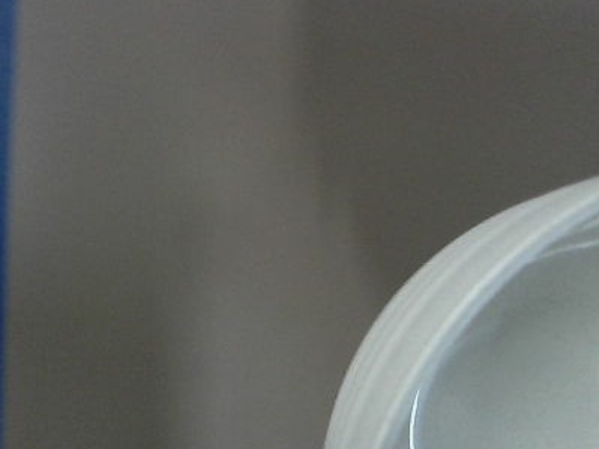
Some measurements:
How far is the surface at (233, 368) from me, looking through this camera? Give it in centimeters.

25.7 centimeters

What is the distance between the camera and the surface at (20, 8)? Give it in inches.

8.6 inches

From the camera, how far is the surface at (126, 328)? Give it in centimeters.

24.5 centimeters

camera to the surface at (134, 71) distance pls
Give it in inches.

9.1 inches

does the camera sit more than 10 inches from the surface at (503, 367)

No

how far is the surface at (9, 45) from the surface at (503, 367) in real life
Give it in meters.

0.179 meters

